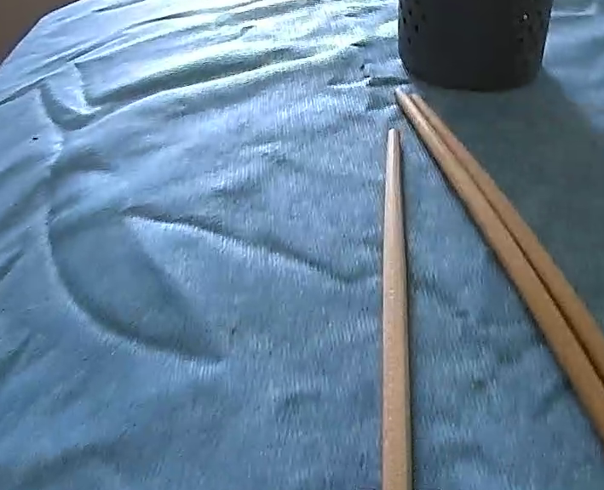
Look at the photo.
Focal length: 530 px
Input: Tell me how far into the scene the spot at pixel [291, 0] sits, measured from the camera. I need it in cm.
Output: ~36.2 cm
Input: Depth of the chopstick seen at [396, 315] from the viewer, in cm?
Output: ~15.3 cm
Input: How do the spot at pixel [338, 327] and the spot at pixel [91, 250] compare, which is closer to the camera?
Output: the spot at pixel [338, 327]
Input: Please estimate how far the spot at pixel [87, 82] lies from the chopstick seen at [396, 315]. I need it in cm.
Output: ~28.9 cm
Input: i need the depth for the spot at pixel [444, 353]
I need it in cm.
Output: ~14.6 cm
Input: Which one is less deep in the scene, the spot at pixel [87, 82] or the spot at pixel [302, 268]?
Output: the spot at pixel [302, 268]
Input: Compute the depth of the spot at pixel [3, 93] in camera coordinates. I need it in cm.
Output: ~37.3 cm
